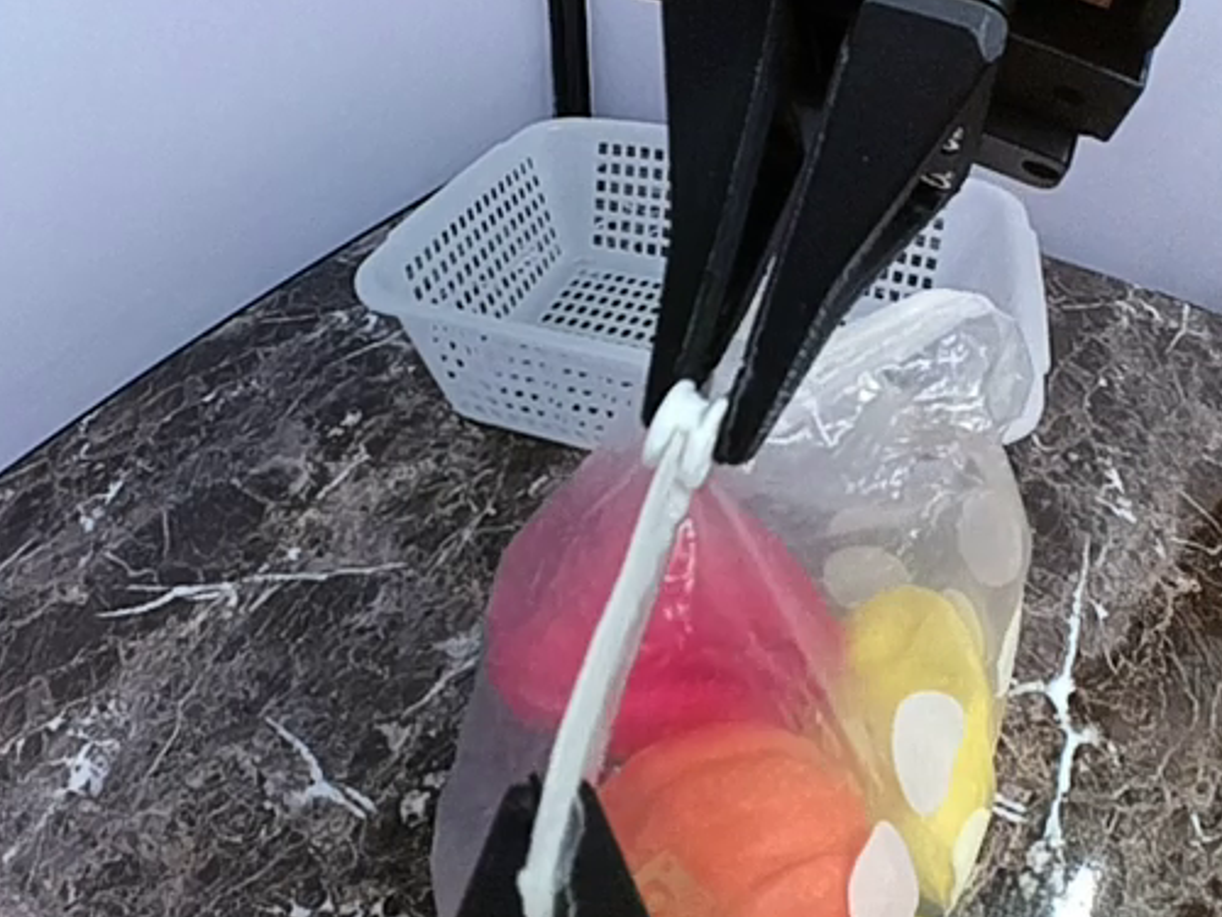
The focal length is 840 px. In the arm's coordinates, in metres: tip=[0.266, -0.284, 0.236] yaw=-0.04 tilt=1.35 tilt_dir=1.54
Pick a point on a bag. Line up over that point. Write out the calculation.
Bag: at (793, 744)
Spot straight below the gripper: (552, 815)
Offset right in the image ≈ 0.044 m
Offset up in the image ≈ 0.032 m
Image right, in the arm's axes = (cos(yaw), sin(yaw)) = (cos(-0.04), sin(-0.04)) = (0.999, -0.040)
Image up, in the arm's axes = (-sin(yaw), cos(yaw)) = (0.040, 0.999)
Move = offset right × image right + offset up × image up = 0.044 × (0.999, -0.040) + 0.032 × (0.040, 0.999) = (0.045, 0.030) m
New position = tip + move = (0.266, -0.284) + (0.045, 0.030) = (0.311, -0.254) m
Distance to move = √(0.045² + 0.030²) = 0.054 m
Lined up already (within 0.02 m)? 0.054 ≥ 0.02, so no
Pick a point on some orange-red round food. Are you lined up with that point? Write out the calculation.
Orange-red round food: at (739, 820)
Spot straight below the gripper: (552, 815)
Offset right in the image ≈ 0.030 m
Offset up in the image ≈ 0.016 m
Image right, in the arm's axes = (cos(yaw), sin(yaw)) = (cos(-0.04), sin(-0.04)) = (0.999, -0.040)
Image up, in the arm's axes = (-sin(yaw), cos(yaw)) = (0.040, 0.999)
Move = offset right × image right + offset up × image up = 0.030 × (0.999, -0.040) + 0.016 × (0.040, 0.999) = (0.031, 0.015) m
New position = tip + move = (0.266, -0.284) + (0.031, 0.015) = (0.297, -0.269) m
Distance to move = √(0.031² + 0.015²) = 0.034 m
Lined up (within 0.02 m)? 0.034 ≥ 0.02, so no
